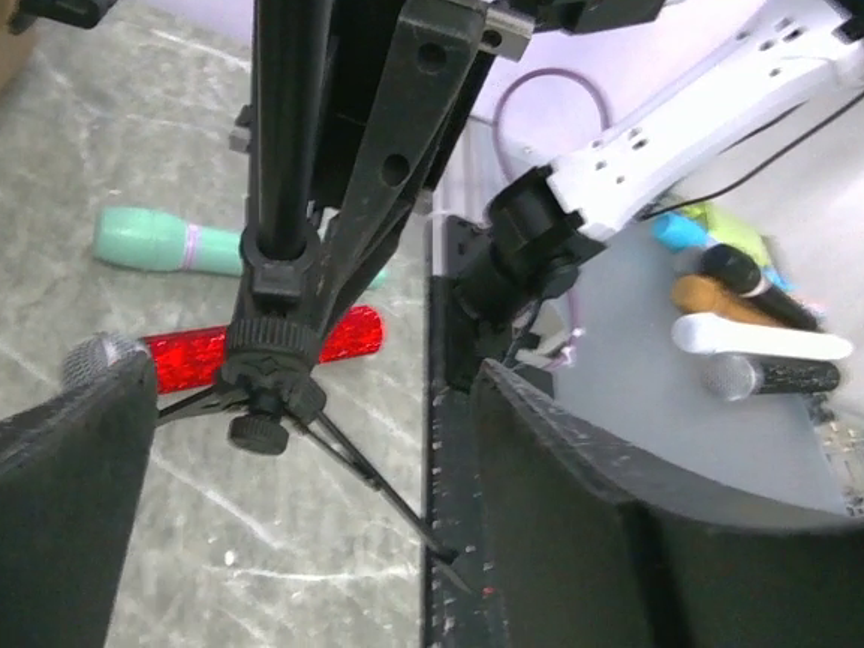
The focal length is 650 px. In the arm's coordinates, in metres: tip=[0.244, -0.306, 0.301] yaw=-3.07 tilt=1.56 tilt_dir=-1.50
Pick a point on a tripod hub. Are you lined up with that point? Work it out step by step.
Tripod hub: pixel (264, 362)
Spot straight below the gripper: (313, 370)
Error right in the picture ~ -0.011 m
Error up in the picture ~ 0.001 m
Picture right, in the arm's axes = (cos(yaw), sin(yaw)) = (cos(-3.07), sin(-3.07)) = (-0.997, -0.072)
Picture up, in the arm's axes = (-sin(yaw), cos(yaw)) = (0.072, -0.997)
Move = error right * picture right + error up * picture up = -0.011 * (-0.997, -0.072) + 0.001 * (0.072, -0.997) = (0.011, 0.000) m
New position = tip + move = (0.244, -0.306) + (0.011, 0.000) = (0.255, -0.306) m
Length of the move = sqrt(0.011**2 + 0.000**2) = 0.011 m
Lined up (within 0.02 m)? 0.011 < 0.02, so yes
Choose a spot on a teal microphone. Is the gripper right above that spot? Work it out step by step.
Teal microphone: pixel (159, 241)
Spot straight below the gripper: (313, 370)
Error right in the picture ~ -0.041 m
Error up in the picture ~ 0.236 m
Picture right, in the arm's axes = (cos(yaw), sin(yaw)) = (cos(-3.07), sin(-3.07)) = (-0.997, -0.072)
Picture up, in the arm's axes = (-sin(yaw), cos(yaw)) = (0.072, -0.997)
Move = error right * picture right + error up * picture up = -0.041 * (-0.997, -0.072) + 0.236 * (0.072, -0.997) = (0.058, -0.232) m
New position = tip + move = (0.244, -0.306) + (0.058, -0.232) = (0.302, -0.538) m
Length of the move = sqrt(0.058**2 + (-0.232)**2) = 0.239 m
Lined up (within 0.02 m)? 0.239 >= 0.02, so no
